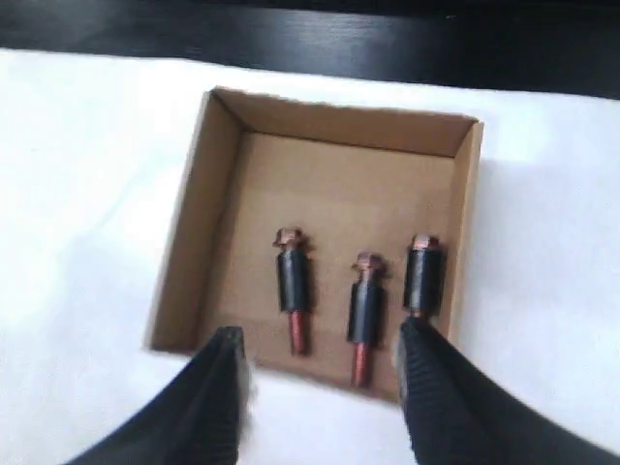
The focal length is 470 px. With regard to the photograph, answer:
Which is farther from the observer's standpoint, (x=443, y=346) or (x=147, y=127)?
(x=147, y=127)

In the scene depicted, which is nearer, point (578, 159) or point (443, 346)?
point (443, 346)

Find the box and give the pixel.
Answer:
(184,262)

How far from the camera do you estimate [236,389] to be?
0.116 m

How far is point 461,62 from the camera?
285mm

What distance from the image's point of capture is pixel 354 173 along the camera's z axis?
278 millimetres

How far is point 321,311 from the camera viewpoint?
10.14 inches

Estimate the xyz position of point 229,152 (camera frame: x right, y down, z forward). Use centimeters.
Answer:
(-5.0, -3.5, 28.1)

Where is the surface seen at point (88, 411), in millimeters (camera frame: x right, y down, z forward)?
(-123, 109, 262)

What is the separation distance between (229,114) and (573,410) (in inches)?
9.23

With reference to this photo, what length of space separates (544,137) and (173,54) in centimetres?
23.1

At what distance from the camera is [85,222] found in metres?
0.282

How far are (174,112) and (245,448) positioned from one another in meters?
0.193

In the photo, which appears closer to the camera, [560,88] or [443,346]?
[443,346]

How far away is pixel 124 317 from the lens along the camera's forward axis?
0.268 metres

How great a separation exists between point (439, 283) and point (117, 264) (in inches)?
7.11

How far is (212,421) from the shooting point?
94 millimetres

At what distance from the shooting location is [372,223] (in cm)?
27.0
